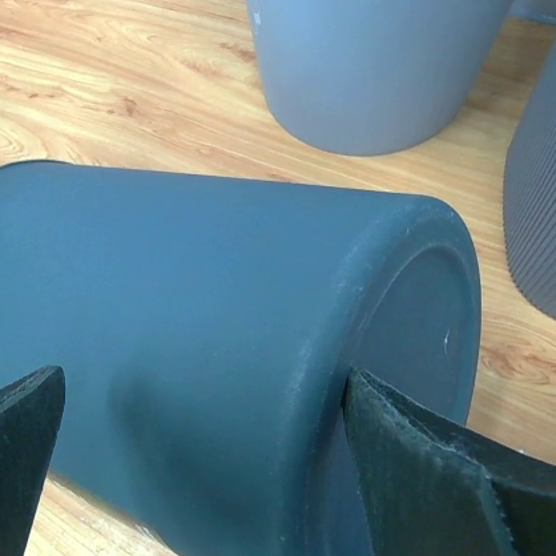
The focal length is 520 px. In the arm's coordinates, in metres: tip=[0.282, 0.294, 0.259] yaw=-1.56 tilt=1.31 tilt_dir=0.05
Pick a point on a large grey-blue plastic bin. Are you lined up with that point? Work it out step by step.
Large grey-blue plastic bin: pixel (366, 76)
Spot straight below the gripper: (203, 386)
Error right in the picture ≈ 0.091 m
Error up in the picture ≈ 0.268 m
Picture right, in the arm's axes = (cos(yaw), sin(yaw)) = (cos(-1.56), sin(-1.56)) = (0.011, -1.000)
Picture up, in the arm's axes = (-sin(yaw), cos(yaw)) = (1.000, 0.011)
Move = error right × picture right + error up × picture up = 0.091 × (0.011, -1.000) + 0.268 × (1.000, 0.011) = (0.269, -0.088) m
Goal = tip + move = (0.282, 0.294) + (0.269, -0.088) = (0.551, 0.206) m
Length of the move = √(0.269² + (-0.088)²) = 0.283 m
Lined up (within 0.02 m)? 0.283 ≥ 0.02, so no
